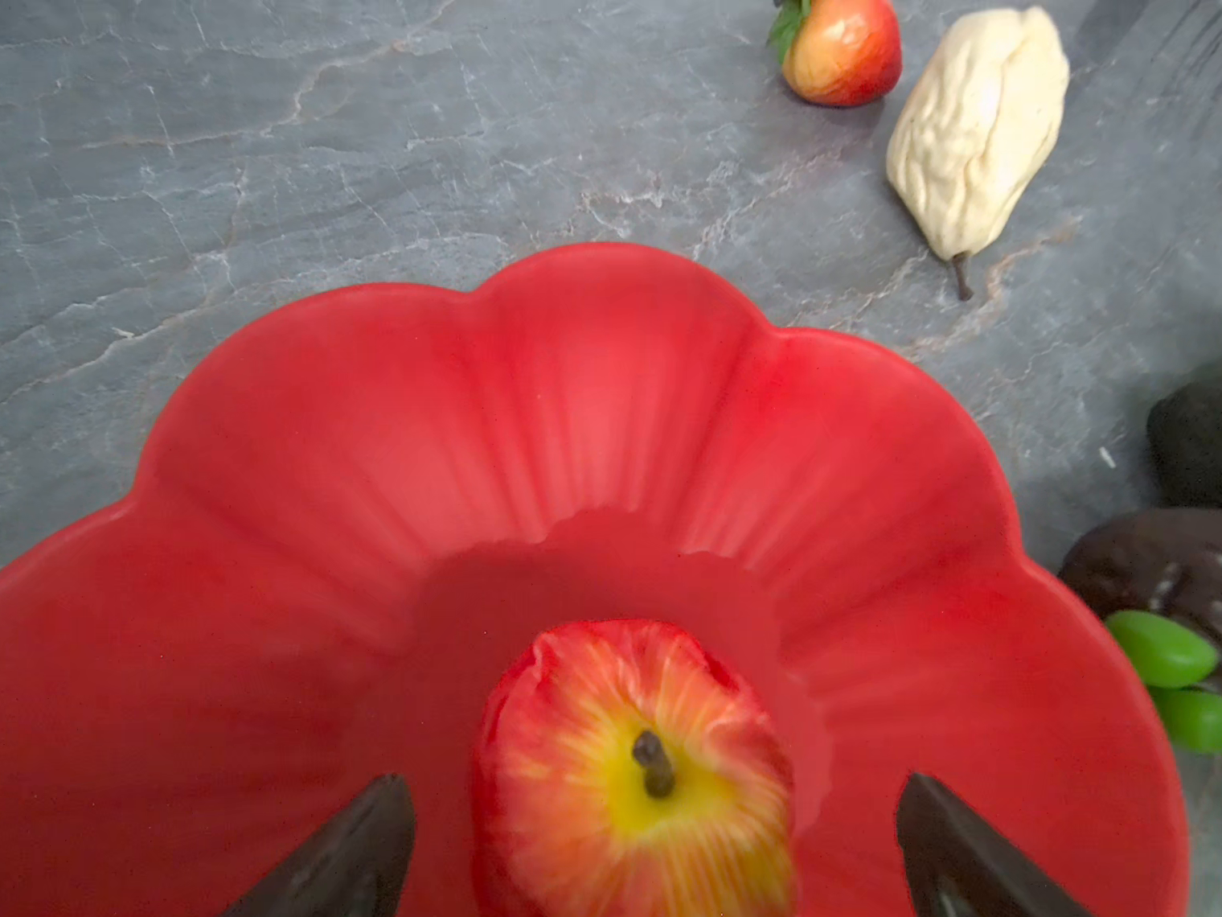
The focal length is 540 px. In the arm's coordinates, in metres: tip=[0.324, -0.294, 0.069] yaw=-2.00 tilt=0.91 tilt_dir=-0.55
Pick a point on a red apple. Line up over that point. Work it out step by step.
Red apple: at (632, 766)
Where the gripper would land: (652, 803)
Gap right in the picture ≈ -0.005 m
Gap up in the picture ≈ 0.006 m
Picture right, in the arm's axes = (cos(yaw), sin(yaw)) = (cos(-2.00), sin(-2.00)) = (-0.416, -0.909)
Picture up, in the arm's axes = (-sin(yaw), cos(yaw)) = (0.909, -0.416)
Move = gap right × picture right + gap up × picture up = -0.005 × (-0.416, -0.909) + 0.006 × (0.909, -0.416) = (0.008, 0.002) m
New position = tip + move = (0.324, -0.294) + (0.008, 0.002) = (0.332, -0.292) m
Length of the move = √(0.008² + 0.002²) = 0.008 m
Lined up to begin with (within 0.02 m)? 0.008 < 0.02, so yes
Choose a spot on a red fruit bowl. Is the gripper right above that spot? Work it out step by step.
Red fruit bowl: at (433, 474)
Where the gripper would land: (652, 803)
Gap right in the picture ≈ -0.058 m
Gap up in the picture ≈ 0.079 m
Picture right, in the arm's axes = (cos(yaw), sin(yaw)) = (cos(-2.00), sin(-2.00)) = (-0.416, -0.909)
Picture up, in the arm's axes = (-sin(yaw), cos(yaw)) = (0.909, -0.416)
Move = gap right × picture right + gap up × picture up = -0.058 × (-0.416, -0.909) + 0.079 × (0.909, -0.416) = (0.096, 0.020) m
New position = tip + move = (0.324, -0.294) + (0.096, 0.020) = (0.420, -0.274) m
Length of the move = √(0.096² + 0.020²) = 0.098 m
Lined up (within 0.02 m)? 0.098 ≥ 0.02, so no
